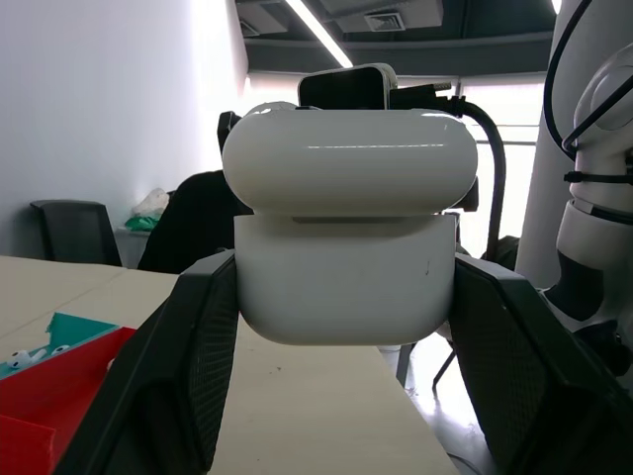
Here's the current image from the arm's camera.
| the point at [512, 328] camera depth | 0.066m. |
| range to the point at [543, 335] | 0.062m. |
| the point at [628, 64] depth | 0.276m. |
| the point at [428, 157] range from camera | 0.075m. |
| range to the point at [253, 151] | 0.075m. |
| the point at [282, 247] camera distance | 0.086m. |
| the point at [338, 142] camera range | 0.075m. |
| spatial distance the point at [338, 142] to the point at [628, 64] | 0.316m. |
